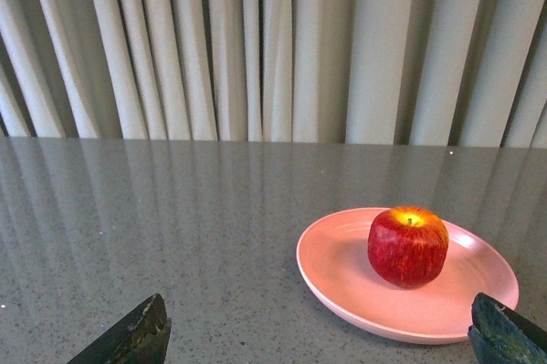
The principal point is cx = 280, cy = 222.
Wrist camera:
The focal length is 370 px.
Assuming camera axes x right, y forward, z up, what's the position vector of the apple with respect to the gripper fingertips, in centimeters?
[9.9, 20.3, 1.0]

